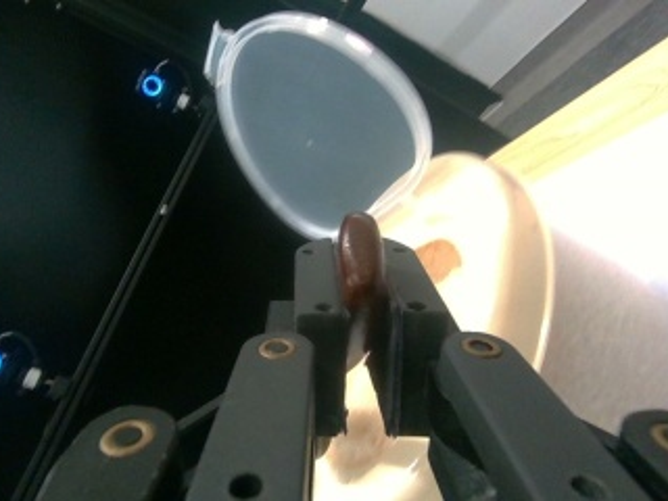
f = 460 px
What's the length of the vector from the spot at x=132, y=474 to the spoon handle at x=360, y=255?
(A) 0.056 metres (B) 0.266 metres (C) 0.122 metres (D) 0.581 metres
(A)
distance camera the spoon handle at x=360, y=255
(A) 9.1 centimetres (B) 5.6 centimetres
(A)
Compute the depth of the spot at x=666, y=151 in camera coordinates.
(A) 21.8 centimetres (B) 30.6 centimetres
(B)
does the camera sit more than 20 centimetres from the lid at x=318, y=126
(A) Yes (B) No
(A)
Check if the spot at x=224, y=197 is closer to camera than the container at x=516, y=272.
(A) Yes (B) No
(B)
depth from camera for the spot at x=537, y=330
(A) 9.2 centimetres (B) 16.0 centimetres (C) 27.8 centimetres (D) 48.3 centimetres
(B)
